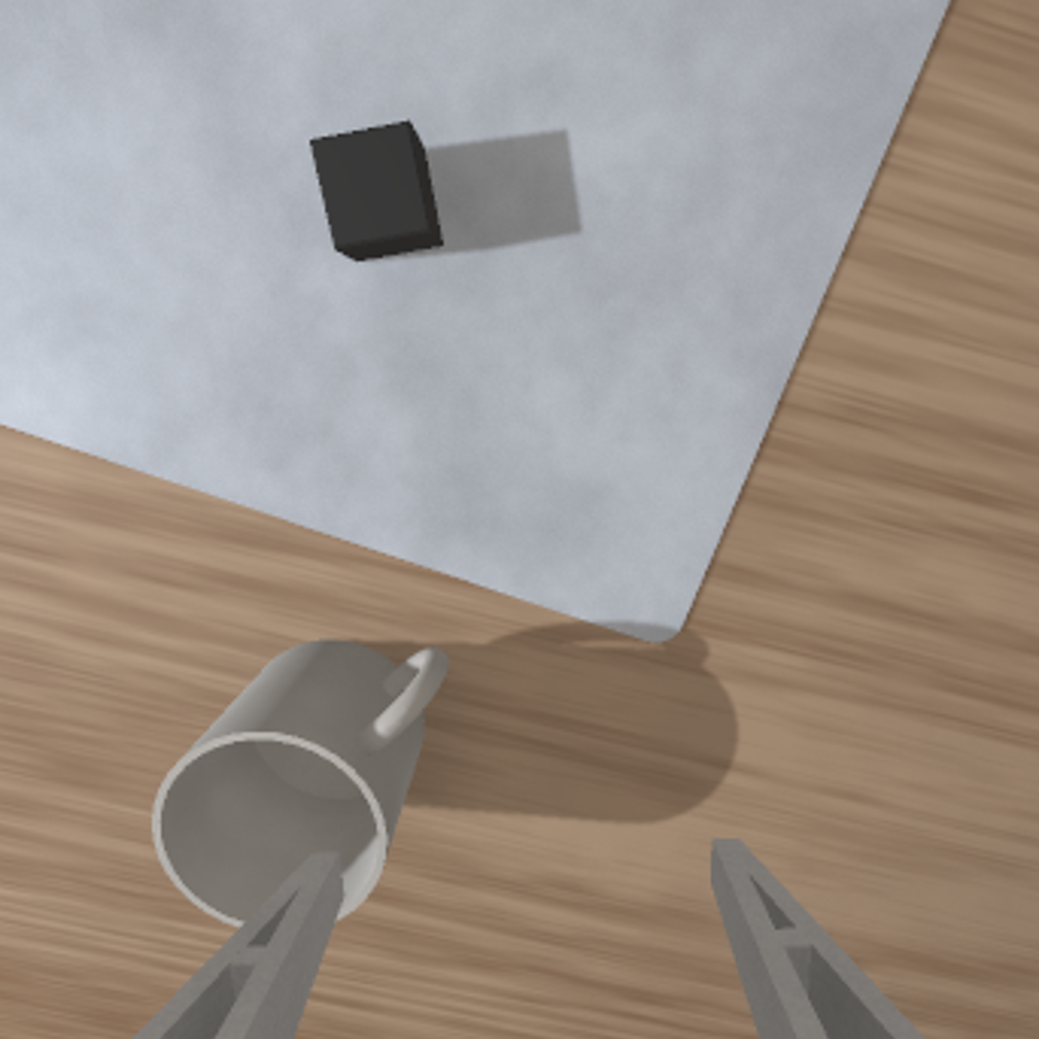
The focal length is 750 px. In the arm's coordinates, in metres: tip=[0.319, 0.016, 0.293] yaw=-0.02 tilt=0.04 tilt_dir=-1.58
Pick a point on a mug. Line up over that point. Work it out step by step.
Mug: pixel (290, 791)
Where the gripper would land: (536, 553)
Error right in the picture ≈ -0.124 m
Error up in the picture ≈ -0.111 m
Picture right, in the arm's axes = (cos(yaw), sin(yaw)) = (cos(-0.02), sin(-0.02)) = (1.000, -0.020)
Picture up, in the arm's axes = (-sin(yaw), cos(yaw)) = (0.020, 1.000)
Move = error right * picture right + error up * picture up = -0.124 * (1.000, -0.020) + (-0.111) * (0.020, 1.000) = (-0.126, -0.109) m
Goal = tip + move = (0.319, 0.016) + (-0.126, -0.109) = (0.193, -0.093) m
Length of the move = sqrt((-0.126)^2 + (-0.109)^2) = 0.167 m
Already lined up (within 0.02 m)? 0.167 >= 0.02, so no
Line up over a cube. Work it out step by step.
Cube: pixel (378, 192)
Where the gripper would land: (536, 553)
Error right in the picture ≈ -0.050 m
Error up in the picture ≈ 0.141 m
Picture right, in the arm's axes = (cos(yaw), sin(yaw)) = (cos(-0.02), sin(-0.02)) = (1.000, -0.020)
Picture up, in the arm's axes = (-sin(yaw), cos(yaw)) = (0.020, 1.000)
Move = error right * picture right + error up * picture up = -0.050 * (1.000, -0.020) + 0.141 * (0.020, 1.000) = (-0.047, 0.142) m
Goal = tip + move = (0.319, 0.016) + (-0.047, 0.142) = (0.272, 0.158) m
Length of the move = sqrt((-0.047)^2 + 0.142^2) = 0.150 m
Already lined up (within 0.02 m)? 0.150 >= 0.02, so no
